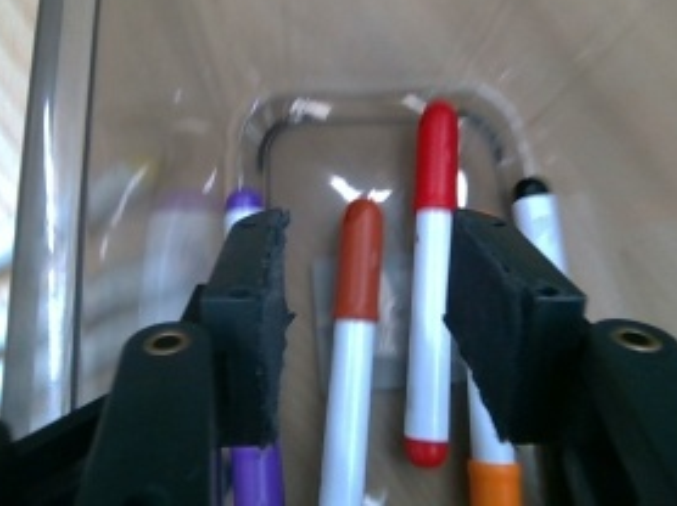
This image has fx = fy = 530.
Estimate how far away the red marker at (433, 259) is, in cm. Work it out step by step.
Actual size ≈ 13.4 cm
Endpoints: (424, 466), (440, 104)
Apparent size = √((440 − 424)² + (466 − 104)²) = 362 px
Depth = focal length × actual size / apparent size = 530 × 13.4 / 362 = 19.6 cm
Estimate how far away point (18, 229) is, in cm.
7.8
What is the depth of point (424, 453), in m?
0.180
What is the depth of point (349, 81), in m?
0.228
